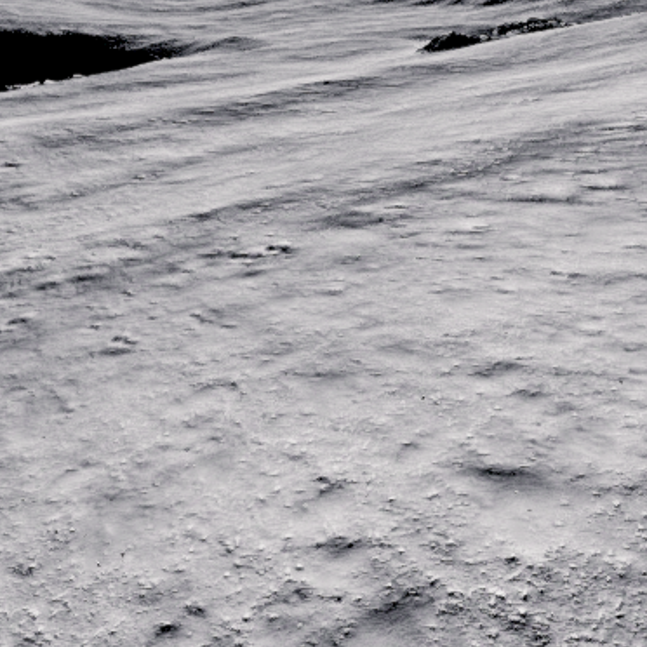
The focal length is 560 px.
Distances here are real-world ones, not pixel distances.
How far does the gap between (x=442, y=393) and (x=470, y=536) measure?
122 inches

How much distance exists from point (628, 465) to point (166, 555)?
6516 millimetres

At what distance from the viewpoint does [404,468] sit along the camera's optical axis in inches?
326

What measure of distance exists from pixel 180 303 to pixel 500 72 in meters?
44.3

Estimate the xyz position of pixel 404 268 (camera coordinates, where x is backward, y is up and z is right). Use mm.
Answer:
(-14627, 1455, 2192)

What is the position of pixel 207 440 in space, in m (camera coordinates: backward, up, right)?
(-9.82, -2.03, -1.96)

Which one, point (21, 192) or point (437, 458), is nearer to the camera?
point (437, 458)

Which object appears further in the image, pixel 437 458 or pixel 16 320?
pixel 16 320

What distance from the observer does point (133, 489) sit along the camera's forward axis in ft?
29.9

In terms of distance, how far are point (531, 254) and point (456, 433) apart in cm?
712

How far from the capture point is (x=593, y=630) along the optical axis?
5648mm

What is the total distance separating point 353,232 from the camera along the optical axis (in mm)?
17725

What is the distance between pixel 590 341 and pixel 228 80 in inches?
3067

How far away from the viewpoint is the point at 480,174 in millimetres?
20732

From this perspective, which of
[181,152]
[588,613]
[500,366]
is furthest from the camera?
[181,152]

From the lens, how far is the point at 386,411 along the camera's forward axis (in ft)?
31.4

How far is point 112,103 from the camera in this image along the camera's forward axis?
6861 centimetres

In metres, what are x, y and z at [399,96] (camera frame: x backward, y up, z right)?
(-45.79, 18.79, 6.42)

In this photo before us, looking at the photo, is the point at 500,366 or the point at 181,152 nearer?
the point at 500,366

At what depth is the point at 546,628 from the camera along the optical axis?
5.76 m

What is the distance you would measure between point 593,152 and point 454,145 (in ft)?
21.8

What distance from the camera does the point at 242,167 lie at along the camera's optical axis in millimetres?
30171

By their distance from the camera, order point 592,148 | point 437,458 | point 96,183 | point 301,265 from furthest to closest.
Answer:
point 96,183, point 592,148, point 301,265, point 437,458
